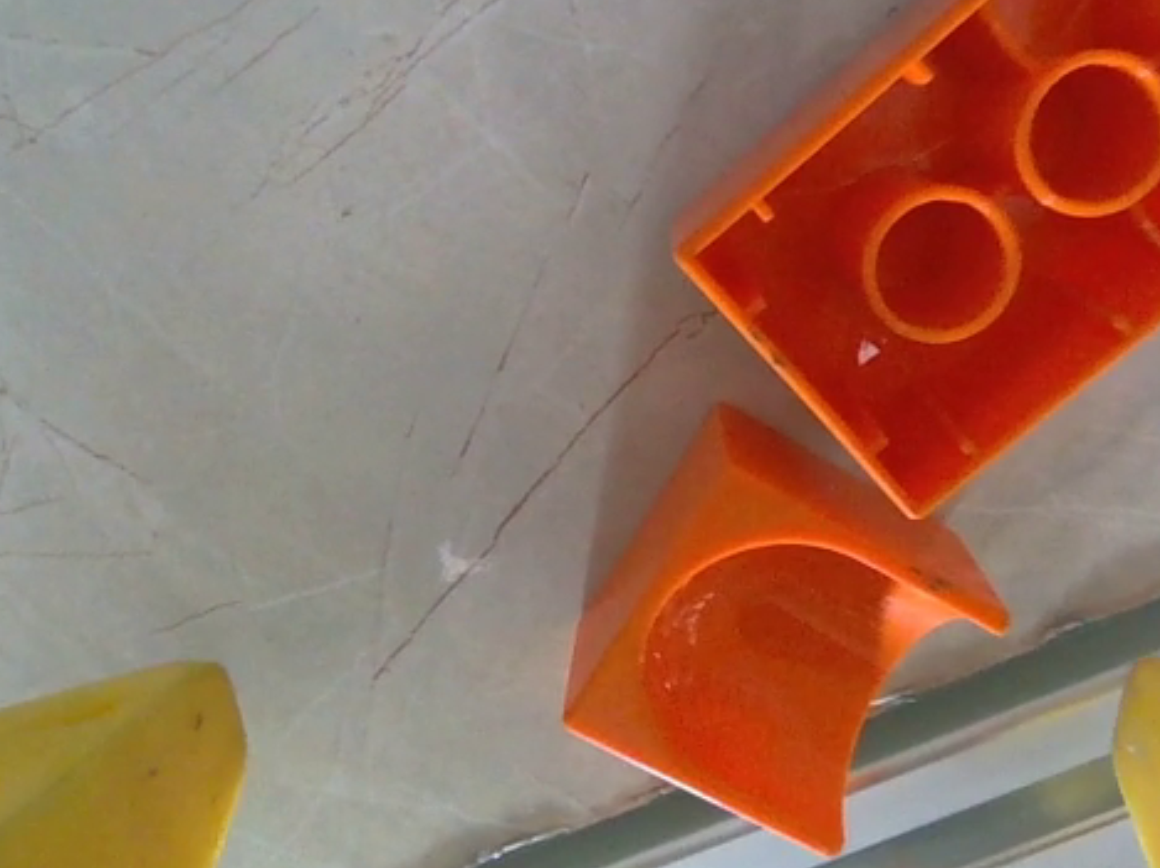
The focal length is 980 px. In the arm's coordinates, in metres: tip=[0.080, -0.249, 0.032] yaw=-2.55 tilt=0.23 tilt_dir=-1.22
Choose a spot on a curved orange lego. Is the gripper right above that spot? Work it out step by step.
Curved orange lego: at (758, 651)
Going straight down, the gripper lands at: (672, 677)
Offset right in the image ≈ 0.009 m
Offset up in the image ≈ 0.000 m
Image right, in the arm's axes = (cos(yaw), sin(yaw)) = (cos(-2.55), sin(-2.55)) = (-0.830, -0.558)
Image up, in the arm's axes = (-sin(yaw), cos(yaw)) = (0.558, -0.830)
Move = offset right · image right + offset up · image up = 0.009 · (-0.830, -0.558) + 0.000 · (0.558, -0.830) = (-0.007, -0.005) m
New position = tip + move = (0.080, -0.249) + (-0.007, -0.005) = (0.073, -0.254) m
Distance to move = √((-0.007)² + (-0.005)²) = 0.009 m
Lined up (within 0.02 m)? 0.009 < 0.02, so yes
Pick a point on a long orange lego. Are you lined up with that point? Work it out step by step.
Long orange lego: at (1079, 119)
Going straight down, the gripper lands at: (672, 677)
Offset right in the image ≈ 0.036 m
Offset up in the image ≈ 0.055 m
Image right, in the arm's axes = (cos(yaw), sin(yaw)) = (cos(-2.55), sin(-2.55)) = (-0.830, -0.558)
Image up, in the arm's axes = (-sin(yaw), cos(yaw)) = (0.558, -0.830)
Move = offset right · image right + offset up · image up = 0.036 · (-0.830, -0.558) + 0.055 · (0.558, -0.830) = (0.001, -0.066) m
New position = tip + move = (0.080, -0.249) + (0.001, -0.066) = (0.081, -0.315) m
Distance to move = √(0.001² + (-0.066)²) = 0.066 m
Lined up (within 0.02 m)? 0.066 ≥ 0.02, so no
